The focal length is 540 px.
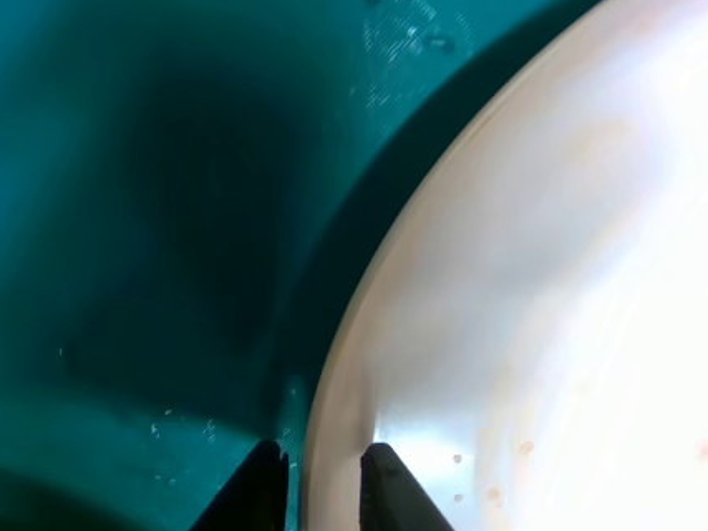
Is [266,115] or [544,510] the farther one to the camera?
[544,510]

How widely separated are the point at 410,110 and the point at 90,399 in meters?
0.074

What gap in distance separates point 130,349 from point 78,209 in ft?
0.083

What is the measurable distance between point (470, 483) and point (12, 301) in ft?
0.297

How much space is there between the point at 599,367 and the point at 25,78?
0.110 metres

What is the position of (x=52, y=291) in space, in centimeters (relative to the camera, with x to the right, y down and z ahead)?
(-5.0, 0.4, 8.6)

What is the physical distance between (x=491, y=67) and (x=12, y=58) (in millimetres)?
72

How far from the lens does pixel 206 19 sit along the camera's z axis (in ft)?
0.257

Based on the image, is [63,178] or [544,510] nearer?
[63,178]

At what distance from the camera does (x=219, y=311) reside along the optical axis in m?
0.092

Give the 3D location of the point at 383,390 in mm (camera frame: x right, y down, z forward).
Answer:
(5, 23, 99)

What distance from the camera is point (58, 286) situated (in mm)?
86

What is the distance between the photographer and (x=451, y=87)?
86mm

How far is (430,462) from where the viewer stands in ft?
0.342

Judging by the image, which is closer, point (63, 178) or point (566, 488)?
point (63, 178)

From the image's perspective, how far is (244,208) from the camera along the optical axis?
0.087m

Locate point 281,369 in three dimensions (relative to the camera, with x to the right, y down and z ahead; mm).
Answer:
(-13, 19, 97)

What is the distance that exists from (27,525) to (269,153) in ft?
0.281

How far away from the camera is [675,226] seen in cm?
9.9

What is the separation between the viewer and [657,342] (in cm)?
10.6

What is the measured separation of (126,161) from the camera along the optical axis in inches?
3.22
